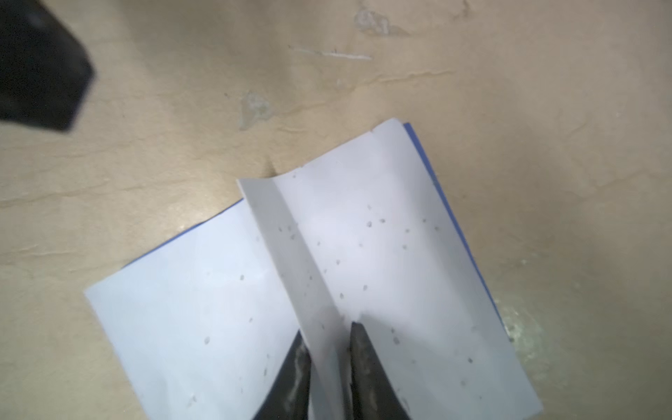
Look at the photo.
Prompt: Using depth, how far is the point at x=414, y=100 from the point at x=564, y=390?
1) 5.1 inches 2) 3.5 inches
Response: 1) 5.1 inches

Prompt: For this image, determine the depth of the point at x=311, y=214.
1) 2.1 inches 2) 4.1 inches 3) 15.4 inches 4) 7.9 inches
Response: 2) 4.1 inches

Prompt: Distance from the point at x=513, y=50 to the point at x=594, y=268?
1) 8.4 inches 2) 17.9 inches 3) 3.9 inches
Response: 3) 3.9 inches

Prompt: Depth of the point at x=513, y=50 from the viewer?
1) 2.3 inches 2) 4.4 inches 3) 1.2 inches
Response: 2) 4.4 inches

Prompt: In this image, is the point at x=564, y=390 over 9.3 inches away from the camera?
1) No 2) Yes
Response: 1) No

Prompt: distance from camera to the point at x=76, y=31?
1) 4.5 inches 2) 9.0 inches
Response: 1) 4.5 inches

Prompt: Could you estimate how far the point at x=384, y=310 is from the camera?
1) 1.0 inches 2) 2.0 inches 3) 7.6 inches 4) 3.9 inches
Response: 4) 3.9 inches

